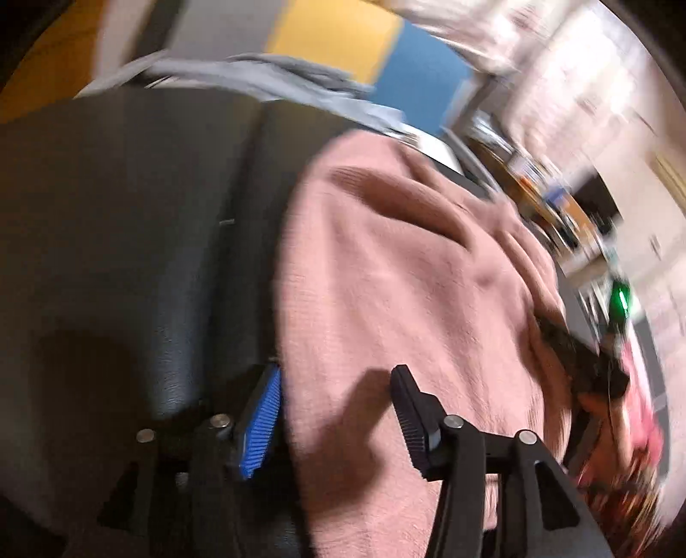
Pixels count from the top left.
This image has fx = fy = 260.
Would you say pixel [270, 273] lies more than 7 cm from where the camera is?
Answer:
yes
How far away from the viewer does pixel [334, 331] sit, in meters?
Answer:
0.124
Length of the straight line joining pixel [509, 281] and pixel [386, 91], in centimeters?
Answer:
88.7
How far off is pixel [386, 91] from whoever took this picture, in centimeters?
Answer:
72.2
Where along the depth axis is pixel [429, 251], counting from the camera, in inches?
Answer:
6.9
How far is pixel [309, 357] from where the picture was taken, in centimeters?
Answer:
11.2
